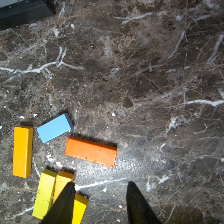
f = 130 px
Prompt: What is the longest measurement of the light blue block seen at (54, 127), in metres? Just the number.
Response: 0.063

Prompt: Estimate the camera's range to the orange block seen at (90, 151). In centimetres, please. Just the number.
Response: 21.3

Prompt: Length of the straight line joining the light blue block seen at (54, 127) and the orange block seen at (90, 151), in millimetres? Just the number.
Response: 72

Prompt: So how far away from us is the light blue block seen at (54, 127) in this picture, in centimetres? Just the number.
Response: 21.7

